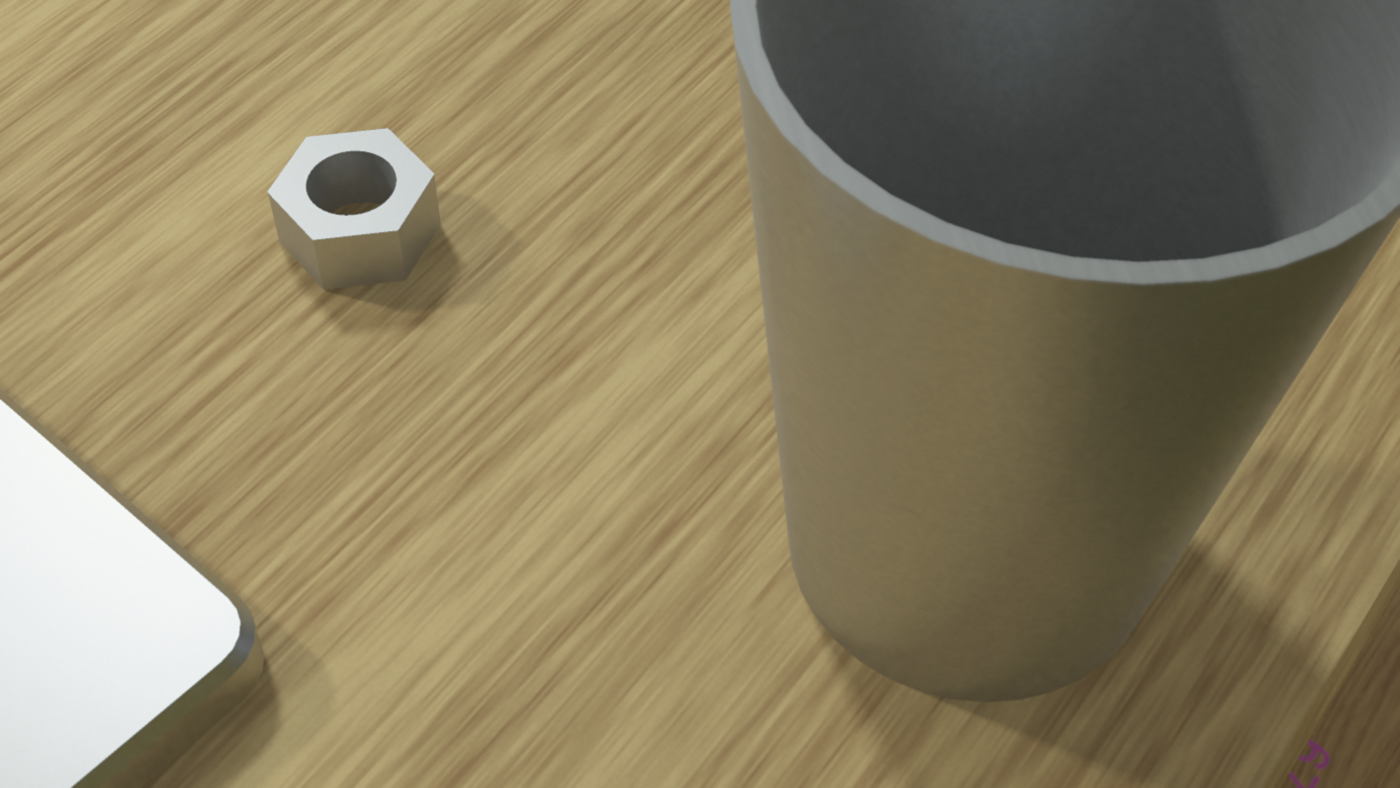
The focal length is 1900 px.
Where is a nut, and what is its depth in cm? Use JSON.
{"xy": [351, 181], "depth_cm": 35.1}
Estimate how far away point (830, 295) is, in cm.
22.3
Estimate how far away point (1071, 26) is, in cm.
27.0
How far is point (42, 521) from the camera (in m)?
0.297
